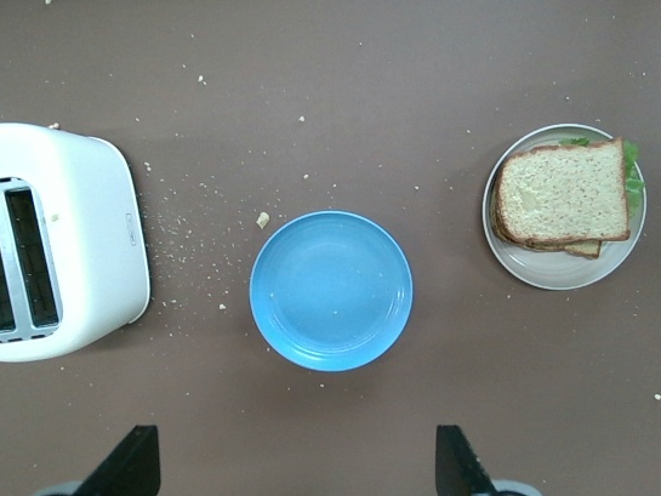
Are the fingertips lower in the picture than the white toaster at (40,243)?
yes
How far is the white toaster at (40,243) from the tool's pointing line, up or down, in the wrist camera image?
0.05 m up
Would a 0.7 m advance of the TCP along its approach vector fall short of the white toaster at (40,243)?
no
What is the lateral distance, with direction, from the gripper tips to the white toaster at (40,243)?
0.27 m left
